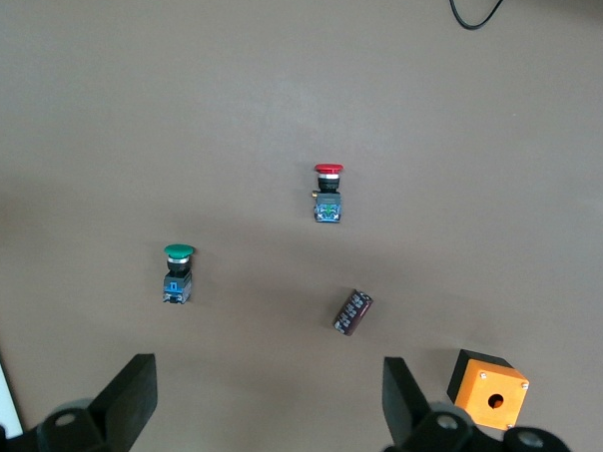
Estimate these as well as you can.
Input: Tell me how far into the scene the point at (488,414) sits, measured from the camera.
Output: roughly 52.8 centimeters
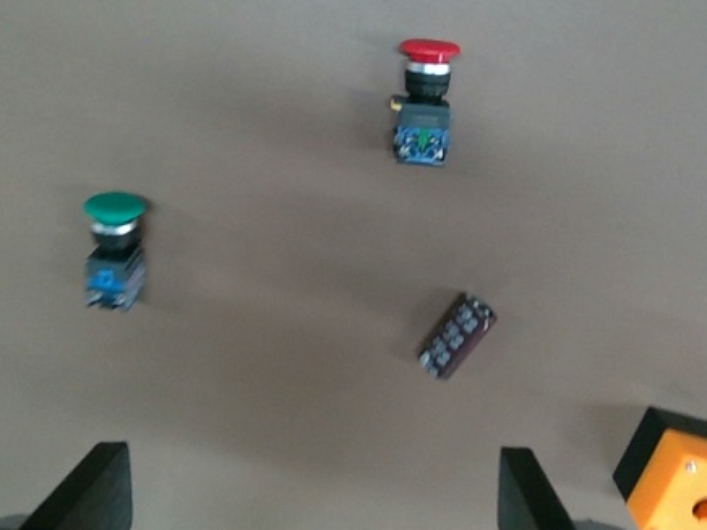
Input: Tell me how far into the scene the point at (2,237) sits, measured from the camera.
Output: roughly 46.7 centimeters
